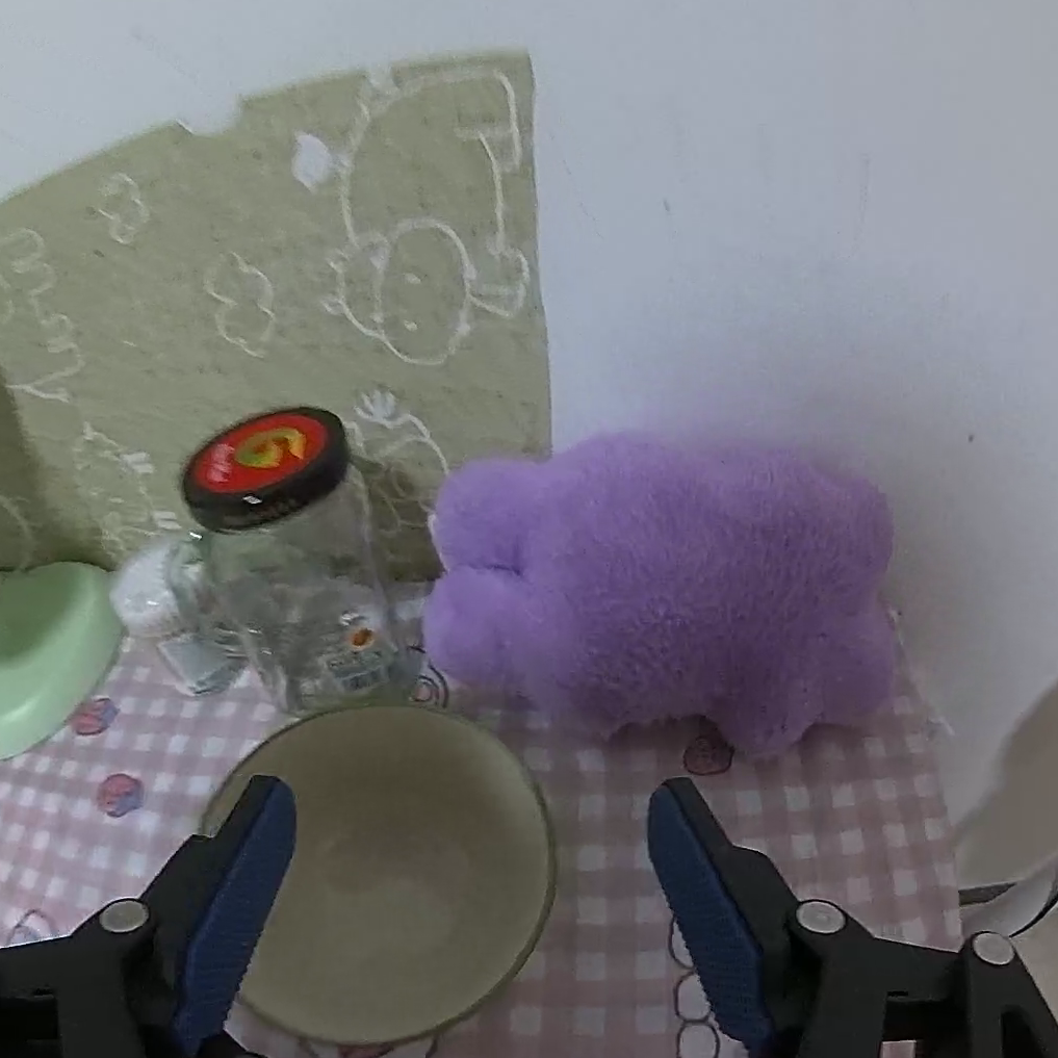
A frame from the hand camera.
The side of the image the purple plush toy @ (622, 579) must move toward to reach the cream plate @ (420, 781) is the left.
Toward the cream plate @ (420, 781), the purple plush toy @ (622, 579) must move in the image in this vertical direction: down.
